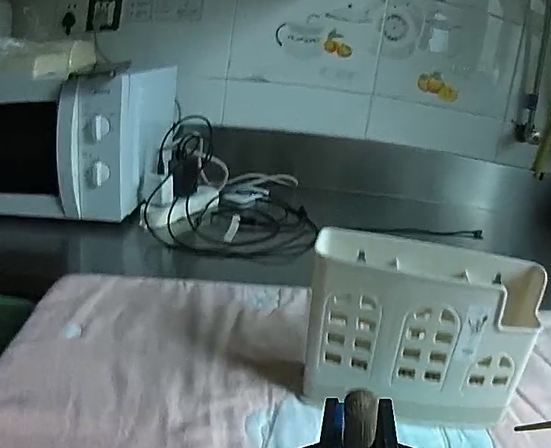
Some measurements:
<question>Quick one: depth of point (81,116), in mm? Roughly is fine. Leave out the unit.</question>
<answer>690</answer>
<question>please estimate depth for point (259,154)
Answer in mm. Roughly is fine. Leave out the unit.</question>
<answer>1063</answer>
<question>Tell me the distance from the camera to point (281,28). Answer in mm. Roughly is fine. Leave out the unit.</question>
<answer>981</answer>
<question>Point (259,154) from point (361,419), distance, in mm? Roughly is fine. Leave out the unit.</question>
<answer>978</answer>
<question>Estimate how far from the lens point (3,378) is. Answer in mm. Roughly is fine. Leave out the unit.</question>
<answer>376</answer>
